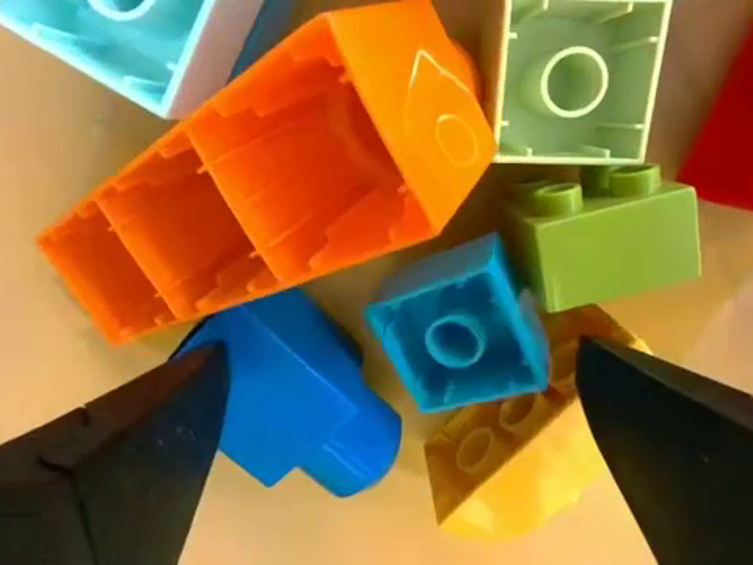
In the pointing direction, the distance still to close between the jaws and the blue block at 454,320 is 5 mm.
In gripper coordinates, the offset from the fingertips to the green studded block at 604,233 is 38 mm right, 28 mm up and 4 mm forward.
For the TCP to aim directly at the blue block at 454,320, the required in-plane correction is 9 mm right and 8 mm up.
